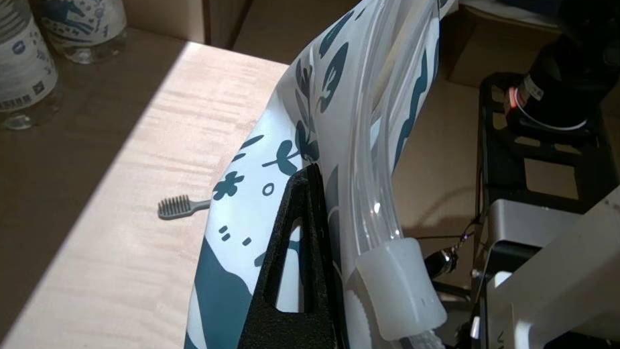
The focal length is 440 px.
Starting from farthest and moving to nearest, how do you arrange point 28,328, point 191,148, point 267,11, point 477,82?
point 267,11, point 477,82, point 191,148, point 28,328

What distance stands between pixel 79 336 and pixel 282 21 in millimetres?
1855

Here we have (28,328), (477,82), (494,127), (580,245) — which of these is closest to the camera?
(28,328)

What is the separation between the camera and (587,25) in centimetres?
46.3

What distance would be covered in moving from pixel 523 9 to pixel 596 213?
124.0cm

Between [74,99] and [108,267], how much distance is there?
0.168m

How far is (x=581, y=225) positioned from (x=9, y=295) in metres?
0.386

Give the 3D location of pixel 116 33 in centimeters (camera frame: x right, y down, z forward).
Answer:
(-17.5, -12.6, 38.8)

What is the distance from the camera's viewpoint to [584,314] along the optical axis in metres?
0.330

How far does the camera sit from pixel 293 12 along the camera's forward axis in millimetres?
1983

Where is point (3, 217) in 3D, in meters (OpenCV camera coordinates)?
(-0.220, 0.031, 0.297)

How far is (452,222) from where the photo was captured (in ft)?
4.272

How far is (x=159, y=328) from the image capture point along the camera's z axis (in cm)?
26.7

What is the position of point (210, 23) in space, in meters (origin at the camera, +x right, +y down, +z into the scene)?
(-0.098, -0.148, 0.429)

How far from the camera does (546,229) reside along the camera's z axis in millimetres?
466

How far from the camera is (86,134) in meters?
0.350

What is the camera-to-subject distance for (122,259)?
291 millimetres

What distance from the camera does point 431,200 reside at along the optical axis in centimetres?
134.3

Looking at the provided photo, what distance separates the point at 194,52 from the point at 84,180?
0.171m

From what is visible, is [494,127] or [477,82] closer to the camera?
[494,127]

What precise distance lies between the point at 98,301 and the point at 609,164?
22.48 inches

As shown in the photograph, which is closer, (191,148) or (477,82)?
(191,148)

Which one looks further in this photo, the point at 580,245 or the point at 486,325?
the point at 486,325
